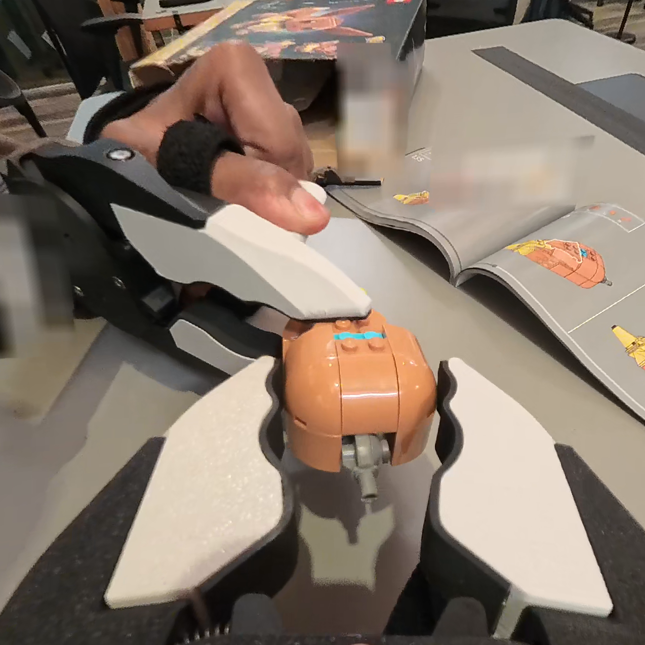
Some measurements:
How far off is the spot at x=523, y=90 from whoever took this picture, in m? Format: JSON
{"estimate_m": 0.525}
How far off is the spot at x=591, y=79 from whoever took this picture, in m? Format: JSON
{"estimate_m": 0.525}
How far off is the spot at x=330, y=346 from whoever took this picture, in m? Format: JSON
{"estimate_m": 0.120}
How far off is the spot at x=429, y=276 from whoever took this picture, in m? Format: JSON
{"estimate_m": 0.298}
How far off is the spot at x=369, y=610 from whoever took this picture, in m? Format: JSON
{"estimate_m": 0.149}
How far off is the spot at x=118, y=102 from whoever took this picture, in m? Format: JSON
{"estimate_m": 0.302}
